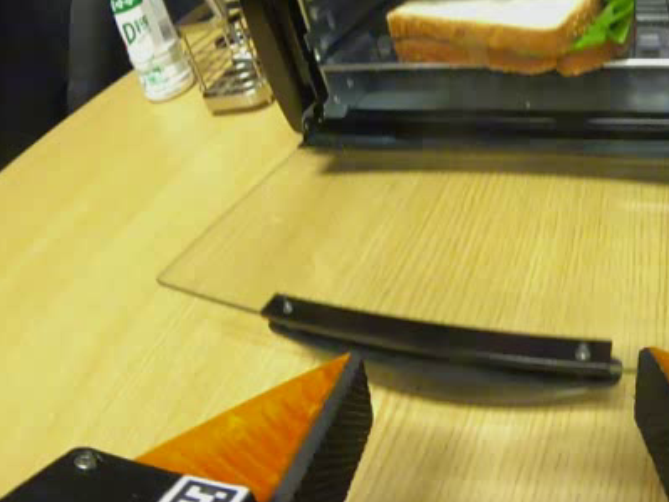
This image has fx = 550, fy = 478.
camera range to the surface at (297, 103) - 334 millimetres
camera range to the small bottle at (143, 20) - 472 millimetres
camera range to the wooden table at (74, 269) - 400 millimetres
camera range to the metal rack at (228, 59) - 446 millimetres
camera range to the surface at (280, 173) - 377 millimetres
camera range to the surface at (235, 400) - 270 millimetres
